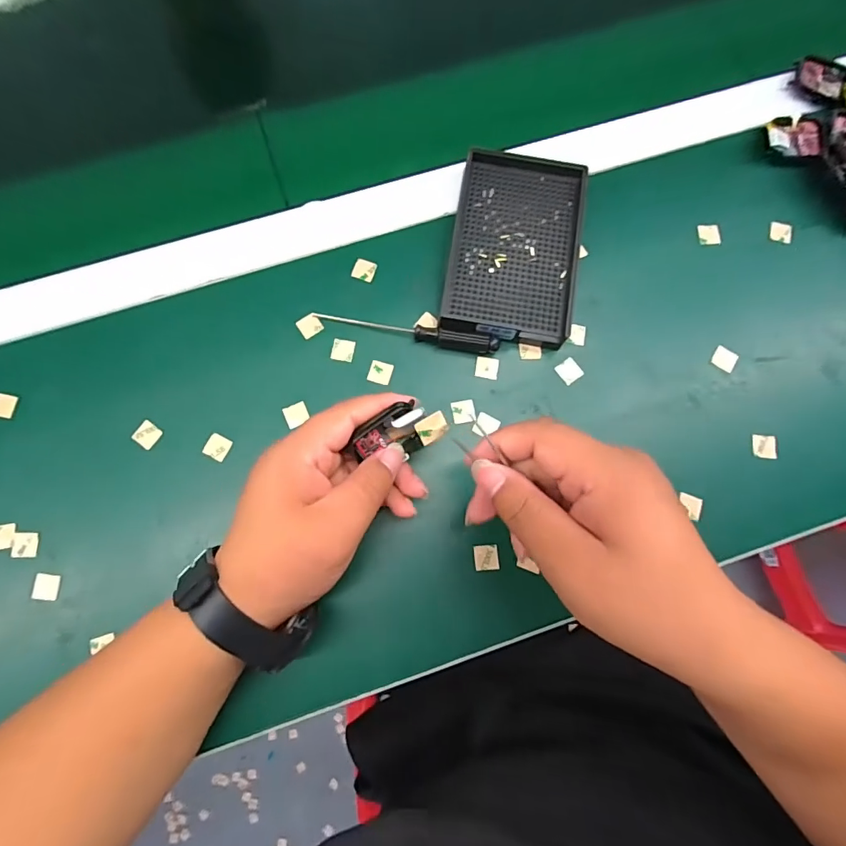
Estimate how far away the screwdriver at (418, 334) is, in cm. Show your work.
Opposite edges: (313, 313), (498, 348)
True span across the view ≈ 13.4 cm
Span in the image = √((498 − 313)² + (348 − 313)²) = 188 px
Focal length ≈ 460 px
Depth = focal length × true span / span in the image = 460 × 13.4 / 188 = 32.8 cm
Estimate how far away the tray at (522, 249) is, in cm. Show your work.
Opposite edges: (524, 155), (502, 341)
True span across the view ≈ 13.7 cm
Span in the image = √((524 − 502)² + (341 − 155)²) = 187 px
Depth = focal length × true span / span in the image = 460 × 13.7 / 187 = 33.7 cm
